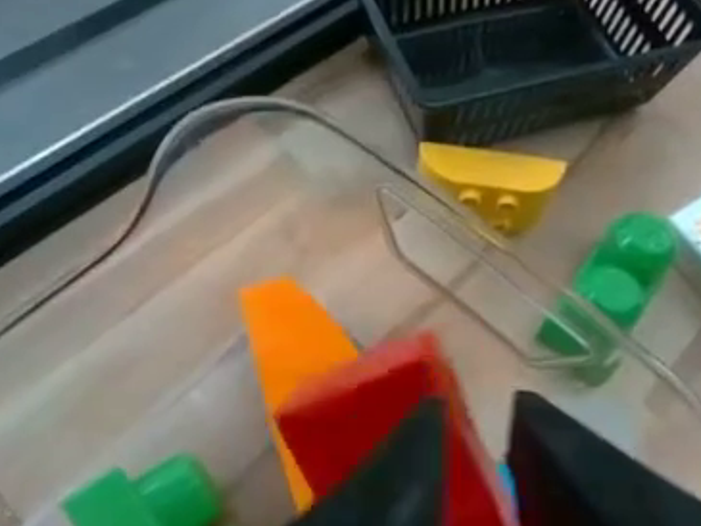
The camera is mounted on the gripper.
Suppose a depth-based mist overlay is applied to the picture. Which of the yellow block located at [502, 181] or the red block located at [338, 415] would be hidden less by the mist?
The red block
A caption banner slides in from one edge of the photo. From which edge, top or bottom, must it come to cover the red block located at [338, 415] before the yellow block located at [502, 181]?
Bottom
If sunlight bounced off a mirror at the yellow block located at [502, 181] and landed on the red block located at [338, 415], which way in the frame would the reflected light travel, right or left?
Left
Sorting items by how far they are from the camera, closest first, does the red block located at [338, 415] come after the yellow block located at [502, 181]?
No
